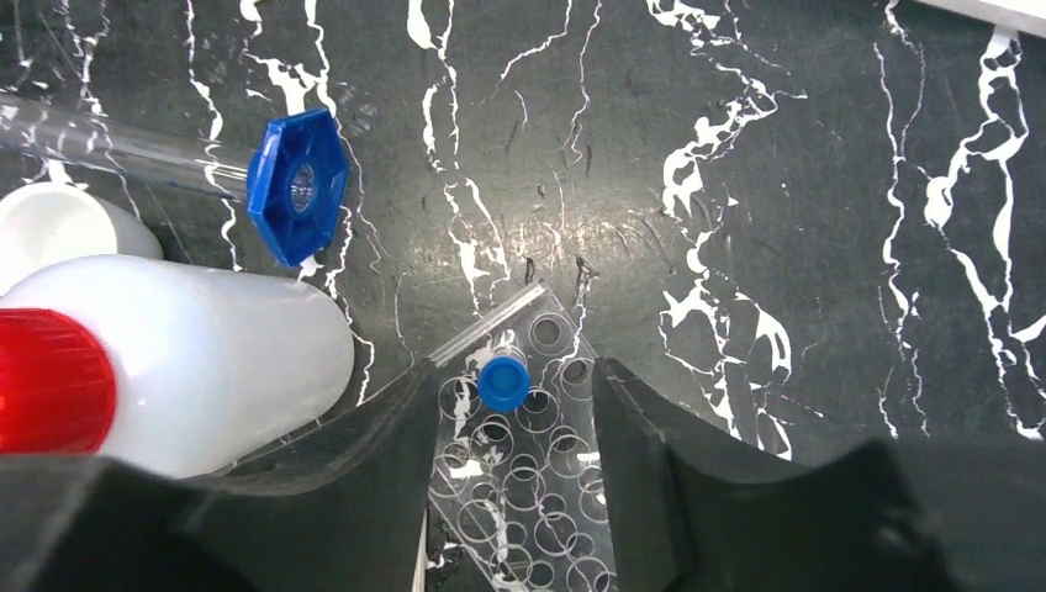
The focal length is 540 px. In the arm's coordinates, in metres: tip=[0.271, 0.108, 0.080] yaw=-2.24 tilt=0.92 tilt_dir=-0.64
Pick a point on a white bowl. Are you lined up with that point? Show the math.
White bowl: pixel (63, 225)
Going straight down, the gripper lands at: (506, 353)
Gap right in the picture ≈ -0.150 m
Gap up in the picture ≈ 0.047 m
Picture right, in the arm's axes = (cos(yaw), sin(yaw)) = (cos(-2.24), sin(-2.24)) = (-0.620, -0.784)
Picture up, in the arm's axes = (-sin(yaw), cos(yaw)) = (0.784, -0.620)
Move = gap right · picture right + gap up · picture up = -0.150 · (-0.620, -0.784) + 0.047 · (0.784, -0.620) = (0.130, 0.088) m
Target = tip + move = (0.271, 0.108) + (0.130, 0.088) = (0.401, 0.196) m
Length of the move = √(0.130² + 0.088²) = 0.157 m
Lined up (within 0.02 m)? 0.157 ≥ 0.02, so no
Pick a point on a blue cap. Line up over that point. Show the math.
Blue cap: pixel (299, 165)
Going straight down, the gripper lands at: (506, 353)
Gap right in the picture ≈ -0.070 m
Gap up in the picture ≈ 0.066 m
Picture right, in the arm's axes = (cos(yaw), sin(yaw)) = (cos(-2.24), sin(-2.24)) = (-0.620, -0.784)
Picture up, in the arm's axes = (-sin(yaw), cos(yaw)) = (0.784, -0.620)
Move = gap right · picture right + gap up · picture up = -0.070 · (-0.620, -0.784) + 0.066 · (0.784, -0.620) = (0.095, 0.014) m
Target = tip + move = (0.271, 0.108) + (0.095, 0.014) = (0.366, 0.122) m
Length of the move = √(0.095² + 0.014²) = 0.096 m
Already lined up (within 0.02 m)? 0.096 ≥ 0.02, so no
